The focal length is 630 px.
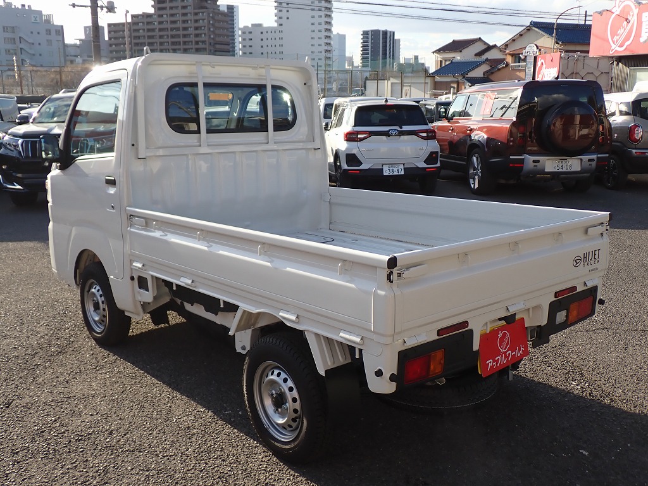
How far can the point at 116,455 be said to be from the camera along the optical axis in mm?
3391

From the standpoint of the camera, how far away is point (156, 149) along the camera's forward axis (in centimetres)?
443

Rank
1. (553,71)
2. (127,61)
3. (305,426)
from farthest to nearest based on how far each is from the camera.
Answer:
(553,71) → (127,61) → (305,426)

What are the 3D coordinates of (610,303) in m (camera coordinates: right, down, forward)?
(2.58, 0.55, 5.72)

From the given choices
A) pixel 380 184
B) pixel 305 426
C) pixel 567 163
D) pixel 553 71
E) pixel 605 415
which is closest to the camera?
pixel 305 426

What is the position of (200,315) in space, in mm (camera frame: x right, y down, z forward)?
(-787, 461, 4055)

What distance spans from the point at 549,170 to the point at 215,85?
741 centimetres

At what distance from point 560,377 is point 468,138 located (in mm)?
8225

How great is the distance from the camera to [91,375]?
4410 millimetres

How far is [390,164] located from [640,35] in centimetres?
1399

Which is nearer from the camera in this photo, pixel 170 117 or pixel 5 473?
pixel 5 473

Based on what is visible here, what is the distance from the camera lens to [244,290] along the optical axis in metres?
3.28

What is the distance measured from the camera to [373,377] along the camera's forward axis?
107 inches

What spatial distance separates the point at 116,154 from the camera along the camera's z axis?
4324mm

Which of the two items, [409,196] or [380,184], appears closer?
[409,196]

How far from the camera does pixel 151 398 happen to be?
4.05 meters

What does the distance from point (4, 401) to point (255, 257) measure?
2.09 metres

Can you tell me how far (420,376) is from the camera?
9.34ft

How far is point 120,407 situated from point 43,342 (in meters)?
1.48

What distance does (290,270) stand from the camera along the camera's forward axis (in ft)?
9.81

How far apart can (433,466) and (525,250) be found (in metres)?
1.20

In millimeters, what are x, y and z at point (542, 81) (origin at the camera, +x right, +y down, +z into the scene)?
(3575, -2639, 10367)

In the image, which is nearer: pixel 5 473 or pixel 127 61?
pixel 5 473
